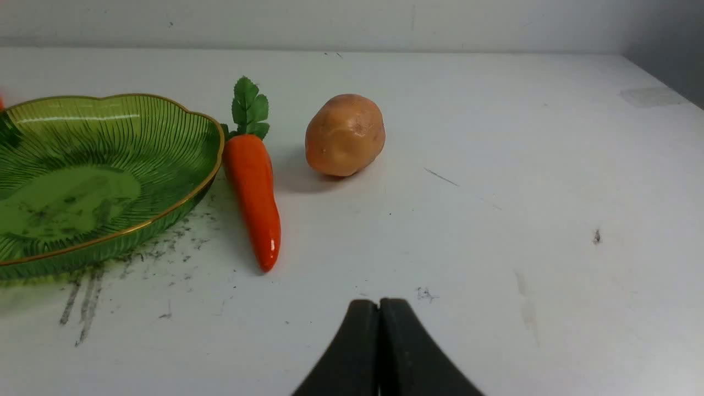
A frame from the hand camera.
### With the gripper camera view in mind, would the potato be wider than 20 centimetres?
No.

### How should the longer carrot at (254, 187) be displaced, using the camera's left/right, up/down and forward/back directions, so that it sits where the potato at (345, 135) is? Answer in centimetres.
6.8 to the right, 4.4 up, 2.8 forward

